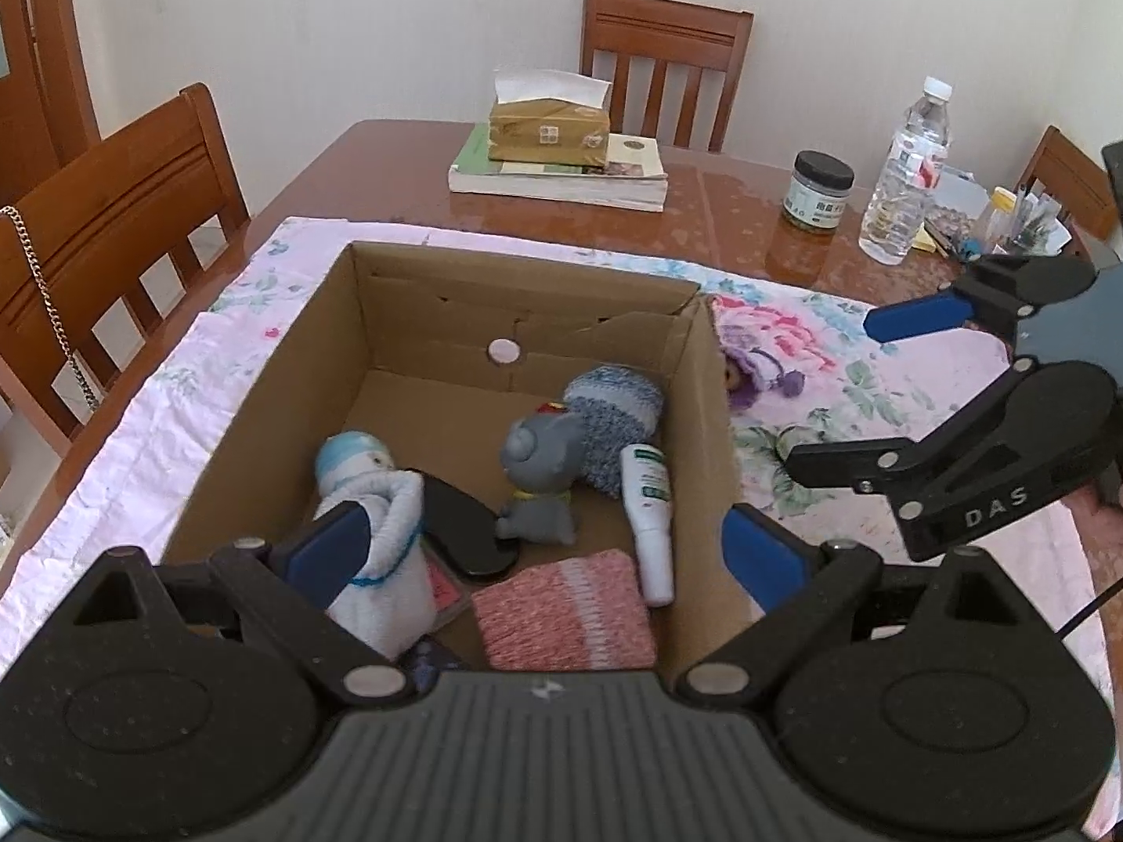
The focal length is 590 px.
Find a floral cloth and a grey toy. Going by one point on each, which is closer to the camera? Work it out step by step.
Floral cloth: at (864, 390), depth ≈ 42.7 cm
Grey toy: at (542, 453), depth ≈ 28.7 cm
Comparison: 28.7 < 42.7
Closer to the camera: grey toy
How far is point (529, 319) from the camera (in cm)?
36.2
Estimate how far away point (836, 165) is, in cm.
57.8
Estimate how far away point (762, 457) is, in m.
0.374
